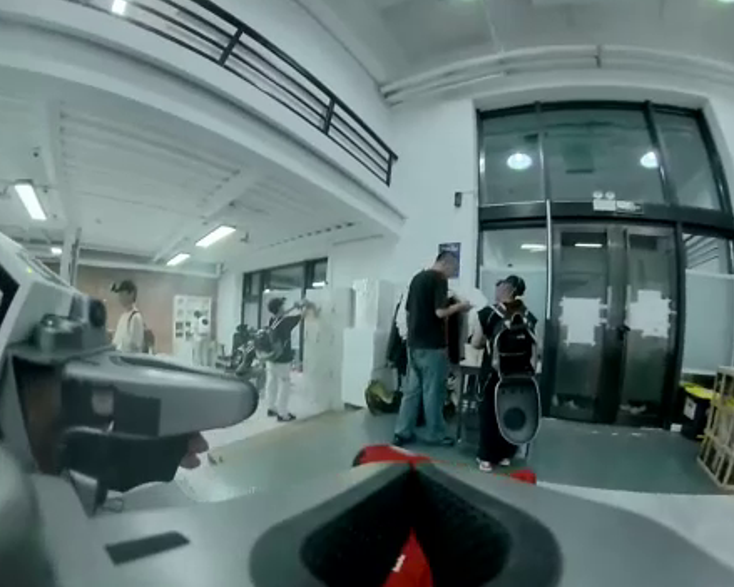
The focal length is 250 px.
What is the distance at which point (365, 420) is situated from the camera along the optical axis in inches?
107.02

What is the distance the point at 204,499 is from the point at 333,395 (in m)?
2.155

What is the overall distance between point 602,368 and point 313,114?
14.716 feet

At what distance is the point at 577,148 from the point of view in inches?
102.30

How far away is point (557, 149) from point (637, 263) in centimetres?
191.5

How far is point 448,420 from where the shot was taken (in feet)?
7.958

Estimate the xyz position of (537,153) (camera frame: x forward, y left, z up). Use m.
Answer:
(2.933, -2.304, 2.115)

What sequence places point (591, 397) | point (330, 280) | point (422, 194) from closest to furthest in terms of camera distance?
point (591, 397)
point (422, 194)
point (330, 280)

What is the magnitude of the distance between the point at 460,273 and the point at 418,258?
626 millimetres

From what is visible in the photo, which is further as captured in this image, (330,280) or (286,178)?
(330,280)

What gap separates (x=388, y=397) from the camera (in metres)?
2.878

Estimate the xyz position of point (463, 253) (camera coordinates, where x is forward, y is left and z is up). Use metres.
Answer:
(3.012, -1.194, 0.529)

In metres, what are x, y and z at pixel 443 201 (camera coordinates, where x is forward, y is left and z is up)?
(3.279, -1.003, 1.273)

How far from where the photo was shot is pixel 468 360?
6.914 feet

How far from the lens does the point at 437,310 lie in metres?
2.063

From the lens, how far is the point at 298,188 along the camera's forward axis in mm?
2564

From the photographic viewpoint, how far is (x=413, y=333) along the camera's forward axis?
2092mm

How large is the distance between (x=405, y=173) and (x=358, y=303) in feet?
6.885

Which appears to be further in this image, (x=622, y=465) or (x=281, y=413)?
(x=281, y=413)

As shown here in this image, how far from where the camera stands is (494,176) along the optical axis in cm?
327.0

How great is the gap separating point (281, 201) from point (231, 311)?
3.612 metres

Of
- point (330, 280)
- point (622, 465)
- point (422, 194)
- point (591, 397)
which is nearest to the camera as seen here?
point (622, 465)
